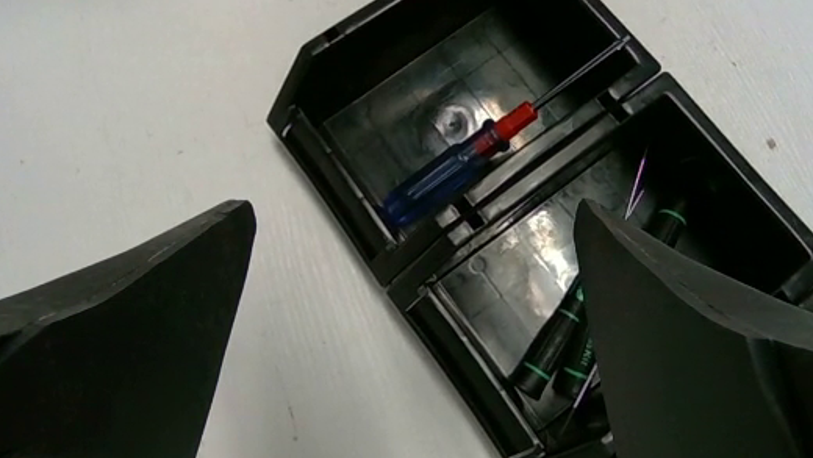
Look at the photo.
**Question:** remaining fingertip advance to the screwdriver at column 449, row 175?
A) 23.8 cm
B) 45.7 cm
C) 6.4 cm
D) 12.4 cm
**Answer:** D

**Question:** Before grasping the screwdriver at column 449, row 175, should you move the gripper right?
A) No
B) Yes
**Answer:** B

